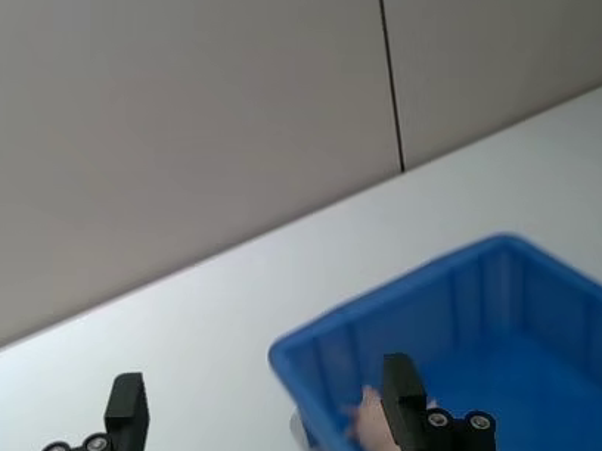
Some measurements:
1. i need the depth for the spot at pixel column 534, row 417
A rough figure will do.
Approx. 0.35 m.
2. I'd like the distance from the camera to the spot at pixel column 357, row 53. A rough figure will do.
Approx. 0.54 m.
3. Depth estimate for the spot at pixel column 211, row 158, please. A rough figure will do.
Approx. 0.51 m.
4. What's the z-distance of the spot at pixel column 316, row 286 from the camera? A rough figure will do.
Approx. 0.48 m.
5. Tell me the distance between the spot at pixel column 534, row 417 and the spot at pixel column 357, row 53. A rough figure will do.
Approx. 0.34 m.
6. Please report the distance between the lens and the spot at pixel column 526, row 133. A rough figure will do.
Approx. 0.64 m.
7. I need to know: is the spot at pixel column 232, row 86 over 0.32 m from the camera?
Yes.
